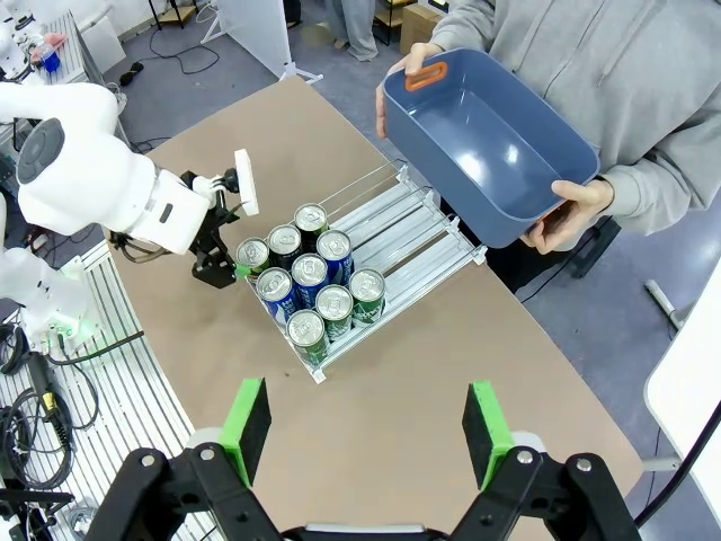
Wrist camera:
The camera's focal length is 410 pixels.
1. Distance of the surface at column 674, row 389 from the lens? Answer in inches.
Around 25.2in
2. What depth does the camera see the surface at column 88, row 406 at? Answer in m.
Around 0.740m
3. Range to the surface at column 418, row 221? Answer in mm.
Around 763mm
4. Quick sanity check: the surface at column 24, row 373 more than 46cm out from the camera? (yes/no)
Yes
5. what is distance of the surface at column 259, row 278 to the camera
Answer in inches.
Around 22.4in
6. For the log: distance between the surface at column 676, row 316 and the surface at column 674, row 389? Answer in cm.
Around 130.7cm
